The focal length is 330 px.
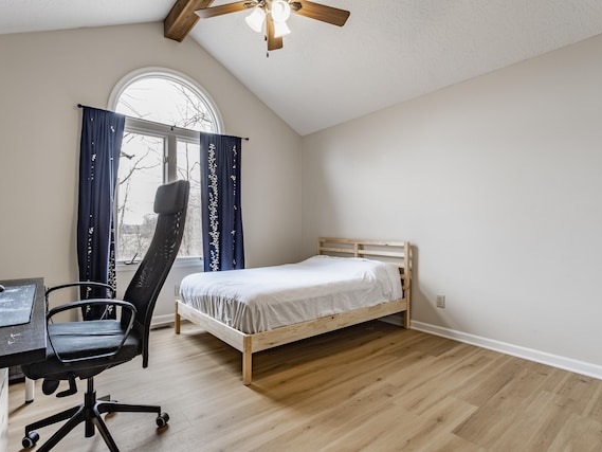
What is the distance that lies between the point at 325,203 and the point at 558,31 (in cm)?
287

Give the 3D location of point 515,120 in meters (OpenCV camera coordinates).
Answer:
(1.84, -0.91, 2.84)

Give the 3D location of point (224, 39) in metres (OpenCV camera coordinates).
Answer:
(-0.85, -2.07, 3.69)

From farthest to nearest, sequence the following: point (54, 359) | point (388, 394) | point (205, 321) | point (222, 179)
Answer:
point (222, 179) > point (205, 321) > point (388, 394) > point (54, 359)

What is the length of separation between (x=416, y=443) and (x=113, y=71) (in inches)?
157

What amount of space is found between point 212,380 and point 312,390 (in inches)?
28.7

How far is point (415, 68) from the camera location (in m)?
3.20

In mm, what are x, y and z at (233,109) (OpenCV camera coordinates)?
(-863, -1484, 4228)

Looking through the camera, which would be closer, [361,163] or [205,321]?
[205,321]

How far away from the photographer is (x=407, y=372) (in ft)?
8.22

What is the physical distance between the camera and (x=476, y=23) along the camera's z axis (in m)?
2.59

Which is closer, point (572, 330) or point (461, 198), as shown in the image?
point (572, 330)

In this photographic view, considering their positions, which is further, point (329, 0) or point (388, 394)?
point (329, 0)

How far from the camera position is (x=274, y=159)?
15.2 ft

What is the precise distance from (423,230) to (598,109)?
1637 mm

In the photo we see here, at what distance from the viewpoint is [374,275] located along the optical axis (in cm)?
324

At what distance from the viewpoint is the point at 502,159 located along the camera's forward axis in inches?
115

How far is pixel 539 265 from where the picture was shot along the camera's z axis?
8.85 feet

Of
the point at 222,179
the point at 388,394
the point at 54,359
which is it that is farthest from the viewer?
the point at 222,179

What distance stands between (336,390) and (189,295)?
1617mm

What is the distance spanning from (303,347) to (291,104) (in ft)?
9.88

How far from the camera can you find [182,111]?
4.01 m

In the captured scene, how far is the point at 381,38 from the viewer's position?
3.01 m
